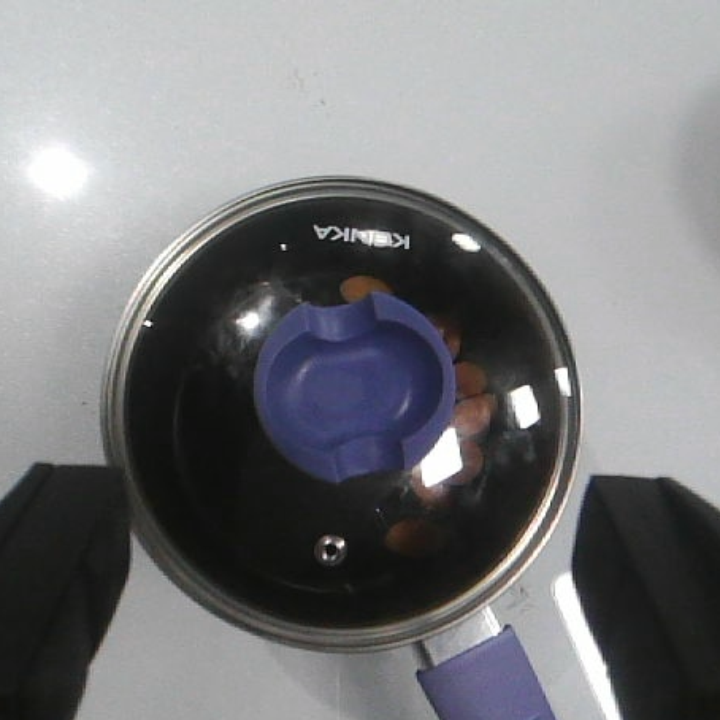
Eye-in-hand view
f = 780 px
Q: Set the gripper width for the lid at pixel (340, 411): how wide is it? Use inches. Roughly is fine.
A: Just about 7 in.
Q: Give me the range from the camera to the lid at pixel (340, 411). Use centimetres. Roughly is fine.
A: Maybe 24 cm.
